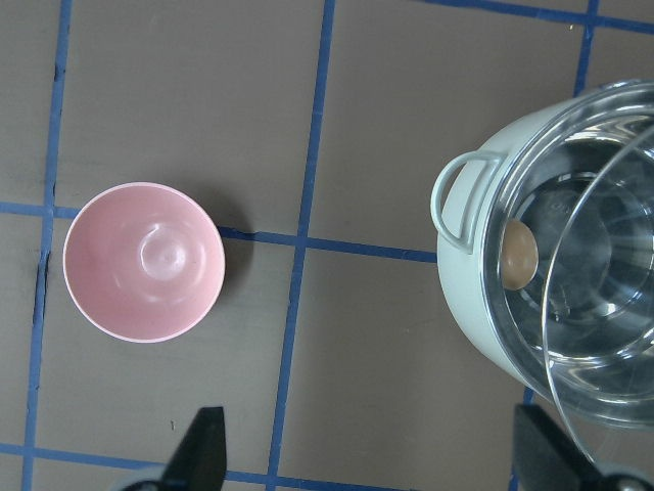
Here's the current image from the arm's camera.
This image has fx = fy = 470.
what's the forward distance to the lid at (598, 286) from the fingertips along the gripper's axis
Use a full sentence.
Answer: The along-axis distance from the fingertips to the lid at (598, 286) works out to 10.2 inches.
Is the target, the lid at (598, 286), left or right of where the fingers are? Use a full sentence.
Answer: Measured against the claw, the lid at (598, 286) lies right.
